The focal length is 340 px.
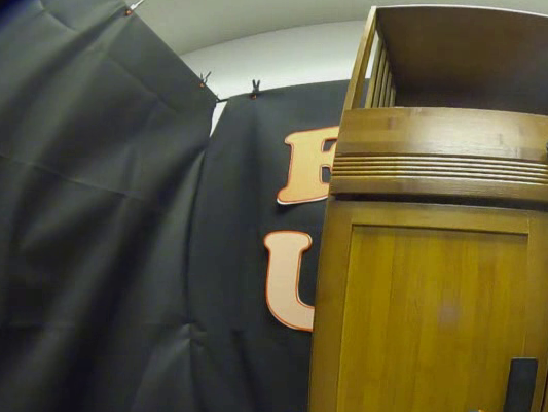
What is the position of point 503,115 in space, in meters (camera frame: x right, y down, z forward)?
(0.290, -0.158, 0.354)

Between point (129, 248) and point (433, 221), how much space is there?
0.809 meters

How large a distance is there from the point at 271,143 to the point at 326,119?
0.683ft

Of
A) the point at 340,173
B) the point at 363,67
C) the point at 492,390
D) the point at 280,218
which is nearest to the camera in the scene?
the point at 492,390

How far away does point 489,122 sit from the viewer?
1.174ft

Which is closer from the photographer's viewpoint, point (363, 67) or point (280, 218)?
point (363, 67)

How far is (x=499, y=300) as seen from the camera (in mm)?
274

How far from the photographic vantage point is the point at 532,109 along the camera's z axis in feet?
2.210

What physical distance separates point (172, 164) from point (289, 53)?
3.068ft

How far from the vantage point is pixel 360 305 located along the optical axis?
34.1 cm

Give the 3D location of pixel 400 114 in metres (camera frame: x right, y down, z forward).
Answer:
(0.164, -0.151, 0.424)

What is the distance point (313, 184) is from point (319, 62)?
84.5 centimetres

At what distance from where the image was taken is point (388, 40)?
2.351 ft

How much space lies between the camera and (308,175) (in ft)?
3.301

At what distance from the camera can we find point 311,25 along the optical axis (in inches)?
68.57

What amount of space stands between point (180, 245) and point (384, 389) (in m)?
0.845

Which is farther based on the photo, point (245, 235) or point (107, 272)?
point (245, 235)

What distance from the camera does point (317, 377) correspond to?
0.331m

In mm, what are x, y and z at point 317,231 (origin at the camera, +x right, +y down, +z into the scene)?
(122, 81, 924)

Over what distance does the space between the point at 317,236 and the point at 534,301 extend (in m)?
0.680

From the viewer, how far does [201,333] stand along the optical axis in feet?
3.172

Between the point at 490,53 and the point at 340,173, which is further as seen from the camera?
the point at 490,53

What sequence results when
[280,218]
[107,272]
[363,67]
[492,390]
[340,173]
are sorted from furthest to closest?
[280,218] → [107,272] → [363,67] → [340,173] → [492,390]
